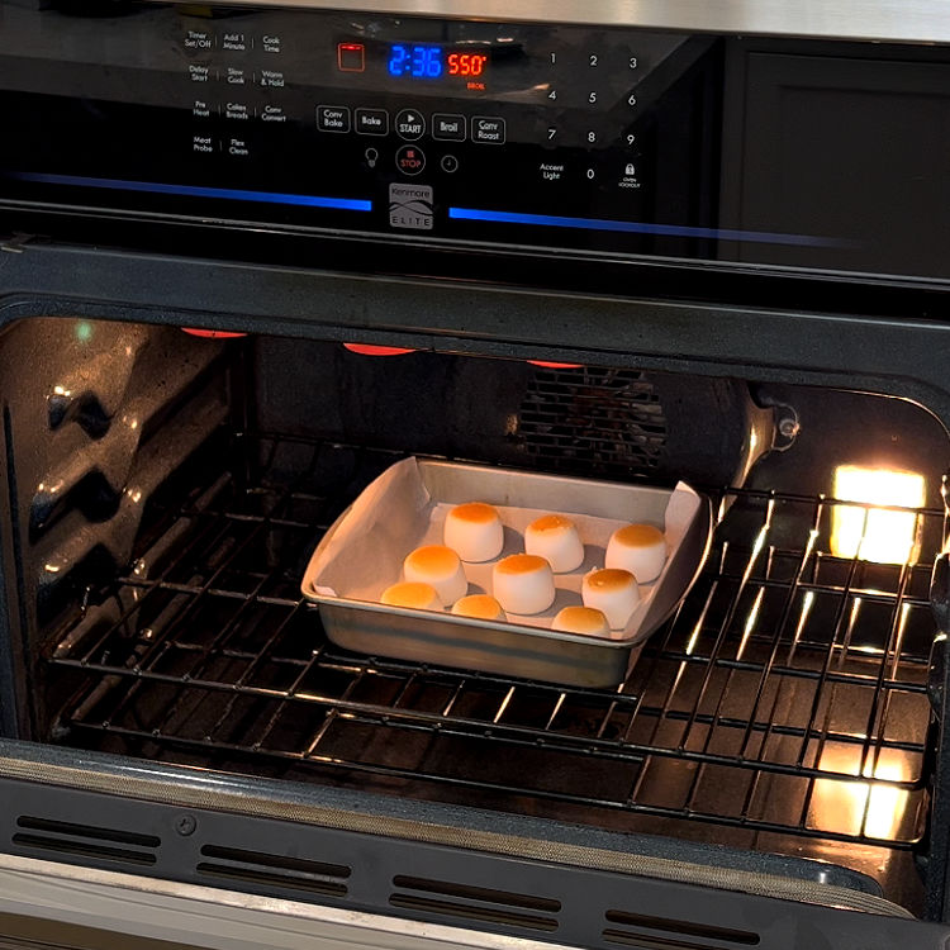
Operator: Find the distance between the metal baking pan at [519, 503] and the camera.
[A] 1.5 m [B] 3.3 m [C] 0.3 m [D] 0.7 m
Robot: [A]
Operator: Planning a pinch grasp: is the toasted marshmallow at [523, 584] narrower than the 0.028 m finger gap?
[A] Yes [B] No
Robot: [B]
Operator: Distance between the blue indicator light strip at [639, 227] and the toasted marshmallow at [523, 584] please
[A] 0.3 m [B] 0.6 m [C] 0.2 m [D] 0.1 m
Robot: [A]
Operator: dist the oven vent grate at [475, 903] to the metal baking pan at [519, 503]?
[A] 0.9 m [B] 0.5 m [C] 2.8 m [D] 1.5 m
Robot: [B]
Operator: Which of these is bigger in the real scene: the oven vent grate at [475, 903] or the blue indicator light strip at [639, 227]?
[A] the blue indicator light strip [B] the oven vent grate
Robot: [A]
Operator: Which of the oven vent grate at [475, 903] and the toasted marshmallow at [523, 584] is at the front, depth-wise?
[A] the toasted marshmallow [B] the oven vent grate
Robot: [B]
